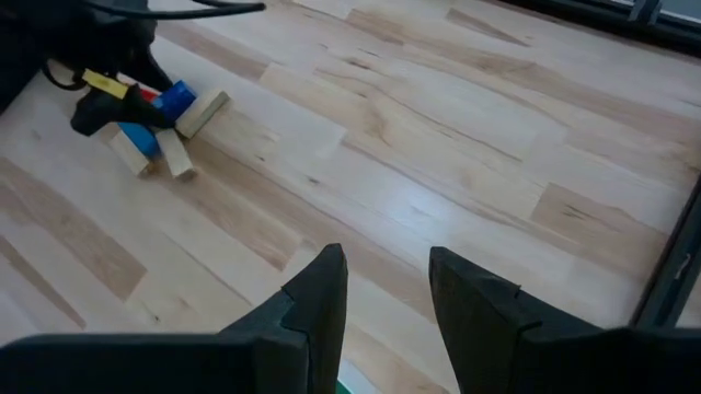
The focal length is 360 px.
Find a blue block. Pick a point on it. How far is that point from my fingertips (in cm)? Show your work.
Where the fingertips would meet: pixel (392, 260), depth ≈ 10.9 cm
Blue block: pixel (173, 102), depth ≈ 45.1 cm
Ahead = object depth − fingertip depth = 45.1 − 10.9 = 34.2 cm
Right of the fingertips ≈ -24.6 cm
Down from the fingertips ≈ -14.3 cm
Total distance = √(ahead² + right² + down²) = √(34.2² + (-24.6)² + (-14.3)²) = 44.5 cm
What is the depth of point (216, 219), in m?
0.420
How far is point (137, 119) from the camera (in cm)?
41.7
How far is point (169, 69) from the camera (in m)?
0.512
